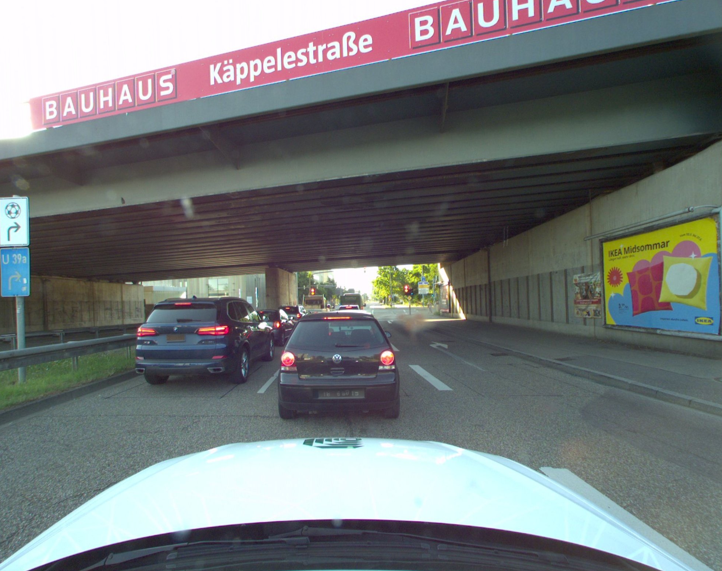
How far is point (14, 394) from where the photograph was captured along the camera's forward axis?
5126mm

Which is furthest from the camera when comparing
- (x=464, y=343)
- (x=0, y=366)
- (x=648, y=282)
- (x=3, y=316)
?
(x=3, y=316)

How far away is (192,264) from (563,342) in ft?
81.6

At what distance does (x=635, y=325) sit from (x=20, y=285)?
123 ft

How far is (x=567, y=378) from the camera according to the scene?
755cm

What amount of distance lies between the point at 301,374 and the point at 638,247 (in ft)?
34.1

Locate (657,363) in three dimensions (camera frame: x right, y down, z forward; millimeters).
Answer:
(6075, 1603, 7942)

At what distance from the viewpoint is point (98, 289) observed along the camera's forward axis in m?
33.9

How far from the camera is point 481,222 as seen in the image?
1761 centimetres

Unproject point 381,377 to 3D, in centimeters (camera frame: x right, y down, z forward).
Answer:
(24, 113, 446)

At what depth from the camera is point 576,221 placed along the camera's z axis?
44.4 ft

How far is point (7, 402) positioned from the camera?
4.59m

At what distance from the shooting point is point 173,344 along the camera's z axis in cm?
606

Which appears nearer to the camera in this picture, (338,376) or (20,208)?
(338,376)

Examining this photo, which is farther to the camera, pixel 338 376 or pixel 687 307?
pixel 687 307

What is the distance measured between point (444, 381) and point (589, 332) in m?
8.28

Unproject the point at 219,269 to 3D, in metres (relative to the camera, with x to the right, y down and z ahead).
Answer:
(-13.16, -1.47, 31.88)

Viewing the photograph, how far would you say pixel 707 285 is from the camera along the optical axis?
27.8 ft

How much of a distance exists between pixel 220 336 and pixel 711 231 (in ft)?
34.1

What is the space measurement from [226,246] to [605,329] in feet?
58.6

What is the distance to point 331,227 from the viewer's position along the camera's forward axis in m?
16.6

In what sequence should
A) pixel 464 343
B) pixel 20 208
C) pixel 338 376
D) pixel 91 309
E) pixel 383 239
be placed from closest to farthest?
pixel 338 376, pixel 20 208, pixel 464 343, pixel 383 239, pixel 91 309

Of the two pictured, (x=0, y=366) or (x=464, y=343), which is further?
(x=464, y=343)
